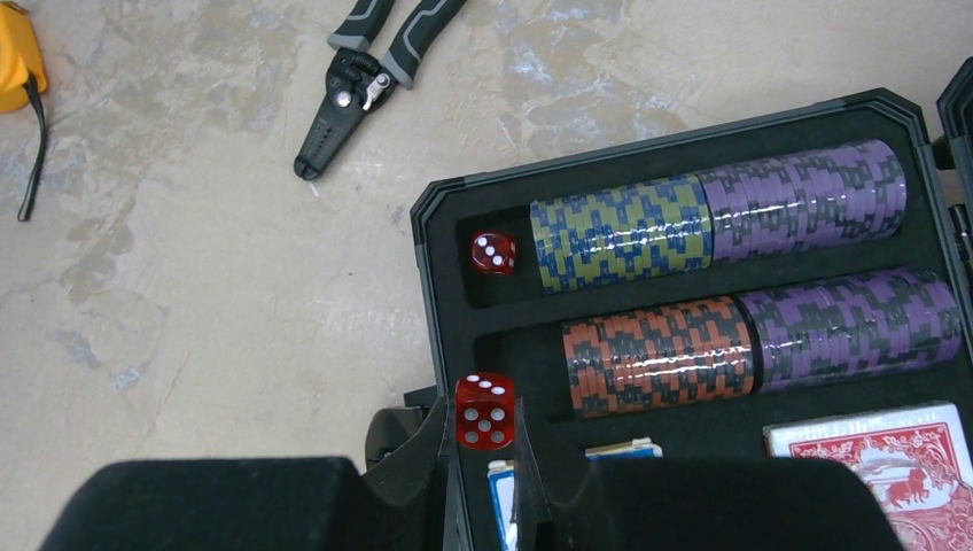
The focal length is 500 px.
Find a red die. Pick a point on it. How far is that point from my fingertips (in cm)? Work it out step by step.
Where the fingertips would meet: pixel (487, 404), depth ~ 14.6 cm
Red die: pixel (495, 246), depth ~ 21.9 cm
Ahead = object depth - fingertip depth = 21.9 - 14.6 = 7.3 cm
Right of the fingertips ~ 0.2 cm
Down from the fingertips ~ -5.2 cm
Distance = sqrt(ahead**2 + right**2 + down**2) = sqrt(7.3**2 + 0.2**2 + (-5.2)**2) = 9.0 cm
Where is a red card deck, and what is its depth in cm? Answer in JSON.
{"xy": [900, 447], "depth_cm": 17.8}
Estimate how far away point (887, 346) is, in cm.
17.3
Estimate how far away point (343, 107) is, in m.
0.276
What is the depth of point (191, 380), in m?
0.289
